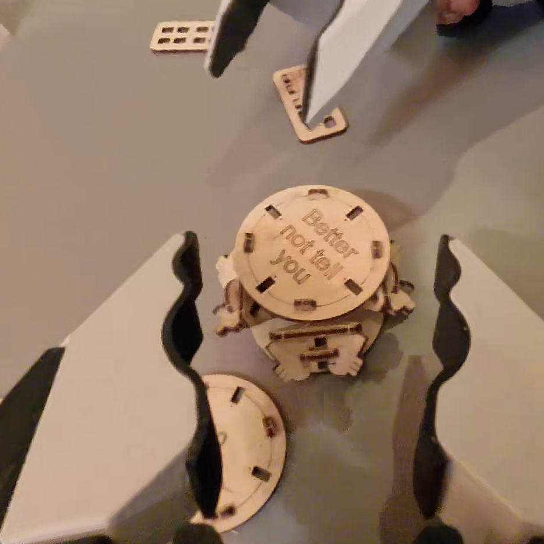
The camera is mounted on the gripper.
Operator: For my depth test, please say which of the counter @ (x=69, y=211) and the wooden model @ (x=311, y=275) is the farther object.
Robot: The counter
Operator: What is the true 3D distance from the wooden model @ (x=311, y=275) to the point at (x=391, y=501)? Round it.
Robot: 8 centimetres
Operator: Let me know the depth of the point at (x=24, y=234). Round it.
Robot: 23 centimetres
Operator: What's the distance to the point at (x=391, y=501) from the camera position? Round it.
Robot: 15 centimetres
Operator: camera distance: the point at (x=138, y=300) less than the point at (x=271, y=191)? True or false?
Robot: True
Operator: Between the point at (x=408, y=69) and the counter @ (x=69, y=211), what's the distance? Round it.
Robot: 19 centimetres
